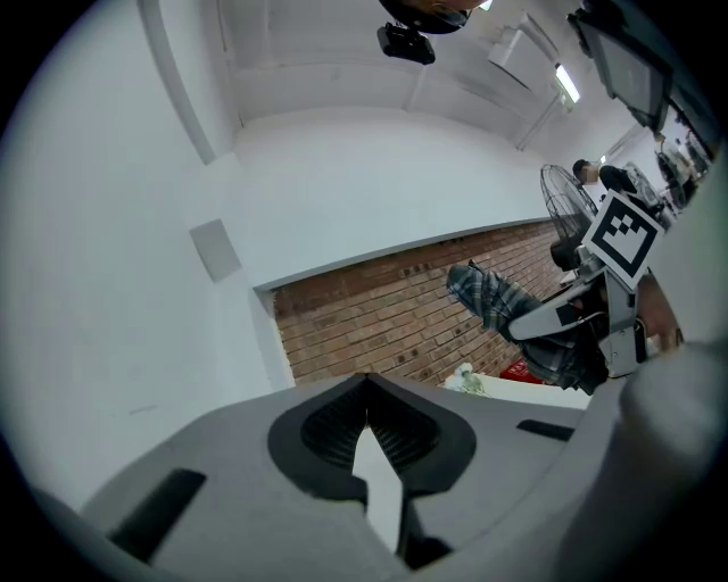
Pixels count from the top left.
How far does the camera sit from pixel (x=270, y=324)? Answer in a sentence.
Pixel (x=270, y=324) sits 73.2 cm from the camera.
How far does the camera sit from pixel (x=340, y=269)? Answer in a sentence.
Pixel (x=340, y=269) sits 90.0 cm from the camera.
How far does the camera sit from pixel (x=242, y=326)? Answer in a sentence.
Pixel (x=242, y=326) sits 56.3 cm from the camera.
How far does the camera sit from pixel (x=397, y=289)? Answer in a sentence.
Pixel (x=397, y=289) sits 91.3 cm from the camera.
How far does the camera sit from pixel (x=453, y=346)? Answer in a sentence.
Pixel (x=453, y=346) sits 86.2 cm from the camera.
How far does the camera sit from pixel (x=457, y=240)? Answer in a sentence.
Pixel (x=457, y=240) sits 107.7 cm from the camera.
